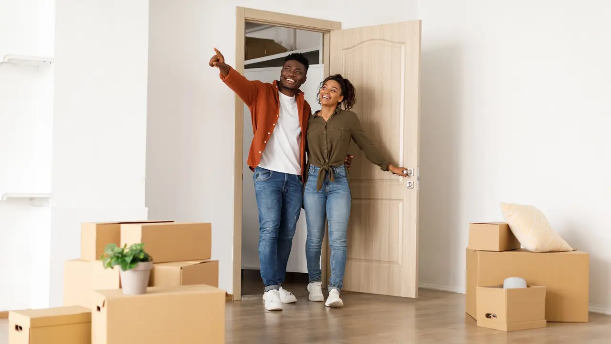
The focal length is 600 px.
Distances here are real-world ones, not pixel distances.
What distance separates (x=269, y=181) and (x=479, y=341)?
1522mm

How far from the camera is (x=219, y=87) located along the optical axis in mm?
3822

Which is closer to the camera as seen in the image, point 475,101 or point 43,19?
point 43,19

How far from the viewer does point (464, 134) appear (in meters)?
4.29

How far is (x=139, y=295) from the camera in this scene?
6.36 ft

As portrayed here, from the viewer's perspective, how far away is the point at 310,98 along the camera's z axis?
4.62 metres

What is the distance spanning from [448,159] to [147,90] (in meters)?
2.18

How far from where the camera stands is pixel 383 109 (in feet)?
13.3

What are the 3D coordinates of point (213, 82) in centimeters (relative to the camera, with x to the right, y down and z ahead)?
(-58, -57, 380)

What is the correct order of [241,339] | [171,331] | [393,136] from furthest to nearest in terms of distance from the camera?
[393,136] > [241,339] > [171,331]

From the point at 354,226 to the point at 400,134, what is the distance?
0.71 metres

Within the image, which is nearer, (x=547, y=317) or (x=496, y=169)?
(x=547, y=317)

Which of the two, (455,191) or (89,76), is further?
(455,191)

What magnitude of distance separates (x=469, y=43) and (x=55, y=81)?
9.11 feet

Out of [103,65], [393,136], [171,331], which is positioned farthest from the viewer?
[393,136]

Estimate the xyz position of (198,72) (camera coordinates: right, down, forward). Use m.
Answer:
(-0.67, -0.62, 3.76)

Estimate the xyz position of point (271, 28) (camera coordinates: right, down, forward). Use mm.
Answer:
(-315, -1321, 5531)

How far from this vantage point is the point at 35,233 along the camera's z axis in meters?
3.23

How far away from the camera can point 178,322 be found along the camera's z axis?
199 cm

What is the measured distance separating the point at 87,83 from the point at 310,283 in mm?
1794

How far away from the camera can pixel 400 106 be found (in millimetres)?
3984

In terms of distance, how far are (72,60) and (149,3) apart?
2.37 ft

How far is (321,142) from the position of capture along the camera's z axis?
369 centimetres
